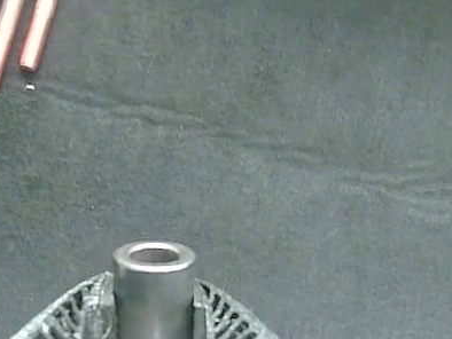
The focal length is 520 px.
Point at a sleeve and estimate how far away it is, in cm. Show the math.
Position in the image: (154, 304)
Endpoints: (118, 327), (193, 327)
Span in the image = 193 − 118 = 75 px
True span ≈ 1.8 cm
Distance = focal length × true span ÷ span in the image = 520 × 1.8 ÷ 75 = 12.5 cm
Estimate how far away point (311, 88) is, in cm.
29.0
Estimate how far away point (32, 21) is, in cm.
27.7
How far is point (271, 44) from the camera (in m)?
0.292
